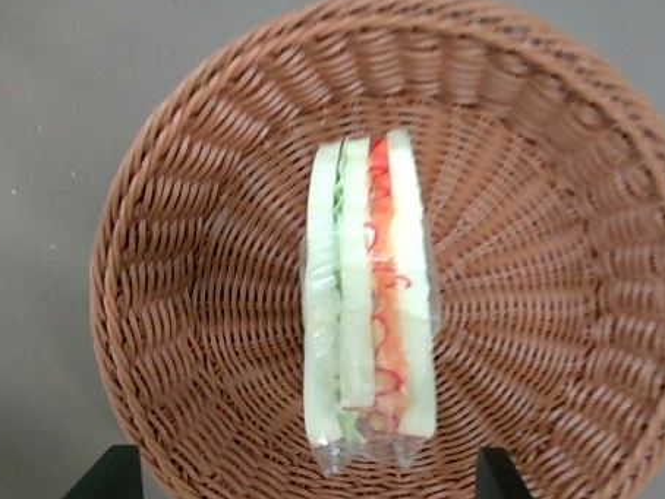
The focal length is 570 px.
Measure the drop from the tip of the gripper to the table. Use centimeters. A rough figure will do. 16 centimetres
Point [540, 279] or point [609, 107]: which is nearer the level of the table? point [540, 279]
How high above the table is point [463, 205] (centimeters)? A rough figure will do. 2 centimetres
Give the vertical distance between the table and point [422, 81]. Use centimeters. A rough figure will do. 2 centimetres
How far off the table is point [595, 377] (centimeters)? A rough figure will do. 2 centimetres
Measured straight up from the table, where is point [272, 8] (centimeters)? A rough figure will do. 0 centimetres
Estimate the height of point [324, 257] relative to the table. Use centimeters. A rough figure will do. 9 centimetres
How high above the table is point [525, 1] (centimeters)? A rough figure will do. 0 centimetres
